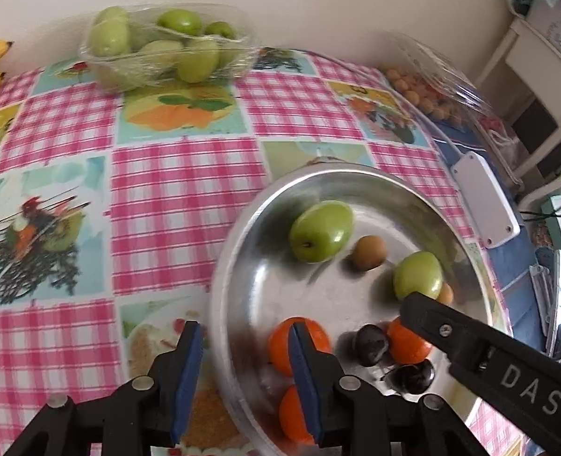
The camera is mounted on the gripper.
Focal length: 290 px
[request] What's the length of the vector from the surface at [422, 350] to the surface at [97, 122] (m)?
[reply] roughly 0.321m
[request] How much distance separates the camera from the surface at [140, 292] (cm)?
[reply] roughly 16.1cm
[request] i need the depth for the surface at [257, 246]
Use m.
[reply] roughly 0.183m
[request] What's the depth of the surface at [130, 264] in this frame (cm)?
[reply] roughly 16.8cm
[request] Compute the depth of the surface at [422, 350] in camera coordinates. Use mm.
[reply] roughly 166mm
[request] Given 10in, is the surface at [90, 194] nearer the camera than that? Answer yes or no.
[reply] yes
